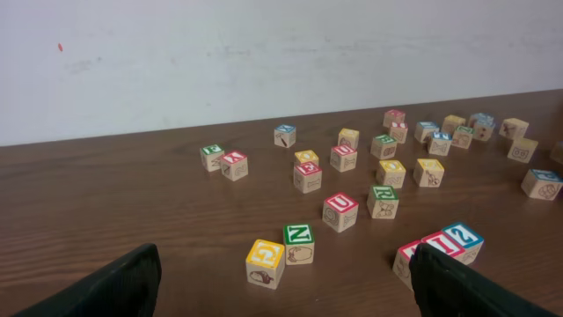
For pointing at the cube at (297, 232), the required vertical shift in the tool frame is down.
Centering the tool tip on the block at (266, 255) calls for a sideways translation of 1.5 centimeters to the left.
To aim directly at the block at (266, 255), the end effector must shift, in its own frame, down.
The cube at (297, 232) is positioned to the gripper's right.
